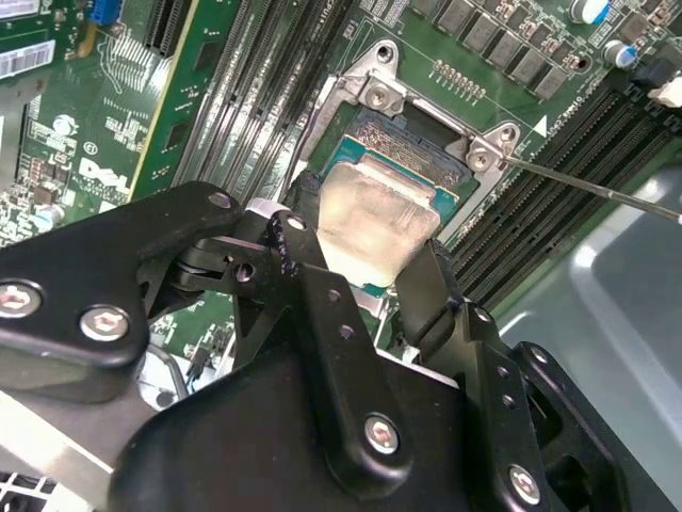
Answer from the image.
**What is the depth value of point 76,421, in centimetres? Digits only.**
5.5

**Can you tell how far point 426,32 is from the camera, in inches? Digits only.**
5.5

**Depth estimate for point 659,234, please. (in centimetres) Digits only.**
16.2

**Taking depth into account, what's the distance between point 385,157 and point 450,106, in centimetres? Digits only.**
3.8

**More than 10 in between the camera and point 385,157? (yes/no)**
no

